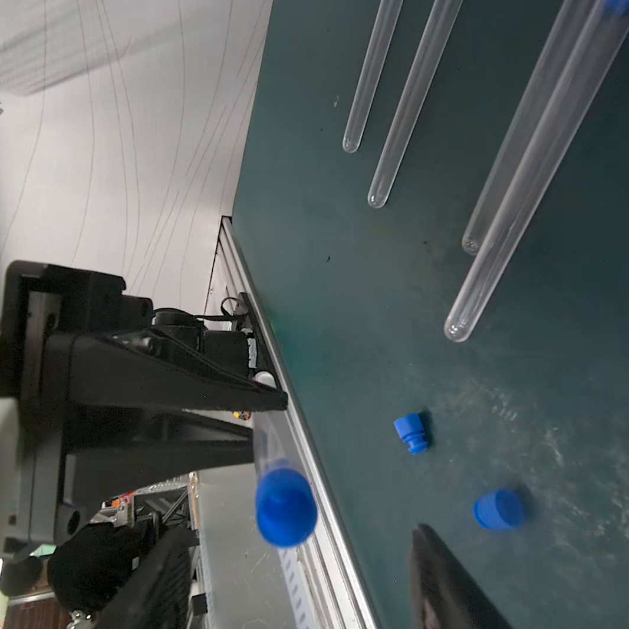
Q: Need the vertical delta between the gripper's pointing axis and the tube at pixel (583, 72) in tool coordinates. Measure in centimetres. A rough figure will do.
A: up by 10 cm
Q: Robot, is the bright blue plastic stopper at pixel (500, 514) under 20 cm from your finger tips?
A: yep
Q: Which way to the tube at pixel (583, 72) from the tool tip, left or right?
A: right
Q: What forward advance puts the fingertips level with the tube at pixel (583, 72) (centimetres)? A rough figure will do.
A: approximately 13 cm
